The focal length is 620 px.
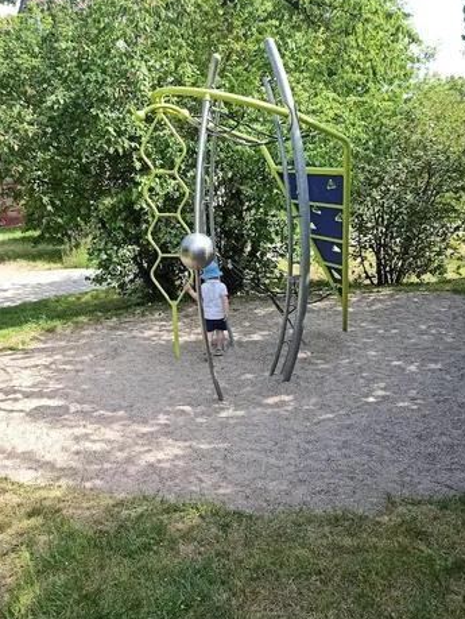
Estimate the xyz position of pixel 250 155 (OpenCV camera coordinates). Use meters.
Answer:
(0.26, -2.24, 9.14)

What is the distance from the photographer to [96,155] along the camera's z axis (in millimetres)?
9268

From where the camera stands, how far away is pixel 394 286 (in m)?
10.6

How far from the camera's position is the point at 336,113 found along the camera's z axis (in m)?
9.50

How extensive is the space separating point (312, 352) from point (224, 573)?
401 cm

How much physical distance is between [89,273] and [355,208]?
686cm

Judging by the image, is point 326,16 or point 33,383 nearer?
point 33,383

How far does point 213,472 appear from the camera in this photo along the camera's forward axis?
4446 millimetres

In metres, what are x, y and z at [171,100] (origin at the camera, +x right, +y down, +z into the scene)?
(-0.90, -3.11, 9.37)

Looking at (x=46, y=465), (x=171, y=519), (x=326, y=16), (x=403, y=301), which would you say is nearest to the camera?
(x=171, y=519)

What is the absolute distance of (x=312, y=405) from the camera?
5.57 m

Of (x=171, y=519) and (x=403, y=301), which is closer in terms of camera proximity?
(x=171, y=519)

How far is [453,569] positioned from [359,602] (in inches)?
21.8

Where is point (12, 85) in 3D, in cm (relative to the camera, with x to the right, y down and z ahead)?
(-320, -326, 918)

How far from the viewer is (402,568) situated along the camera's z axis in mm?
3173

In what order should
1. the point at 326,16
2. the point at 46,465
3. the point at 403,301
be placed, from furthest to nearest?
1. the point at 326,16
2. the point at 403,301
3. the point at 46,465

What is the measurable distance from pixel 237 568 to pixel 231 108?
293 inches

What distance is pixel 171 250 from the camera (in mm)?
9461

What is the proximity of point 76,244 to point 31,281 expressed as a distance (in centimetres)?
306

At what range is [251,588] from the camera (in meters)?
3.12

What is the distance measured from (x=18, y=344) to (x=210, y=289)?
9.91 feet

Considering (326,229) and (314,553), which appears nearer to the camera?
(314,553)

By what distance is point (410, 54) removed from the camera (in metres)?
11.9
